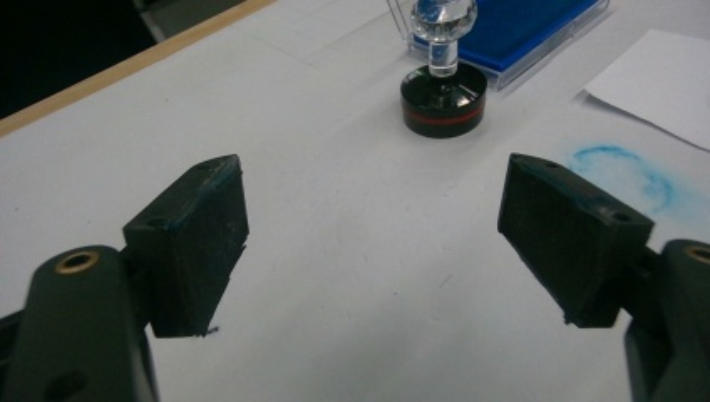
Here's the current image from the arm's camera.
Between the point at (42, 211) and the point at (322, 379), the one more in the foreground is the point at (322, 379).
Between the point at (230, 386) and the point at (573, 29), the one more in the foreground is the point at (230, 386).
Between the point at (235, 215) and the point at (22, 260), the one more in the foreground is the point at (235, 215).
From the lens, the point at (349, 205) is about 20.5 centimeters away.
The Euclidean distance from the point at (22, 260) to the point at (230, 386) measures 17.2 centimeters.
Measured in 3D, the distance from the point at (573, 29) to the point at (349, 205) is 22.0 centimeters.
